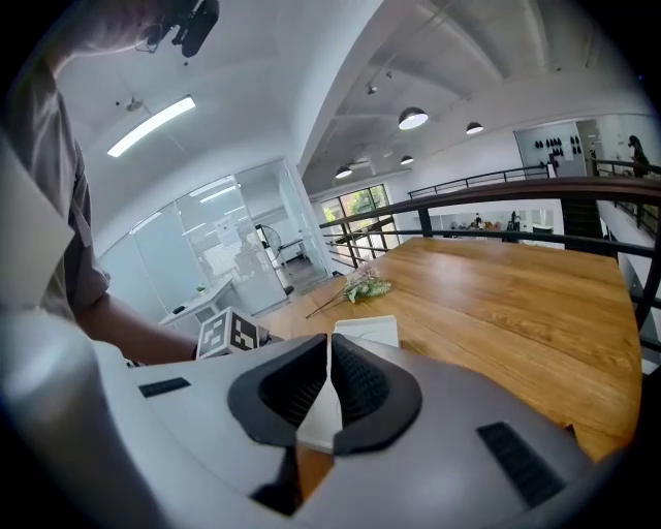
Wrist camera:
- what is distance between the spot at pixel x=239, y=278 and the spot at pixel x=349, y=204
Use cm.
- Best guess: 453 cm.
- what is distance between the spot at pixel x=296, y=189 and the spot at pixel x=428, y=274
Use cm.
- Best guess: 244 cm.
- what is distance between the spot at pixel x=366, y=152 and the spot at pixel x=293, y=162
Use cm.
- Best guess: 294 cm.
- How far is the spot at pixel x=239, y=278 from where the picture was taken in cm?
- 233 cm or so.
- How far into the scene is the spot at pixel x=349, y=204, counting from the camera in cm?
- Estimated at 552 cm.
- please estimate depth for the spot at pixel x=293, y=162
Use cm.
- About 231 cm.
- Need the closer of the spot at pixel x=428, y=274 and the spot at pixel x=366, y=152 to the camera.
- I'd say the spot at pixel x=428, y=274.
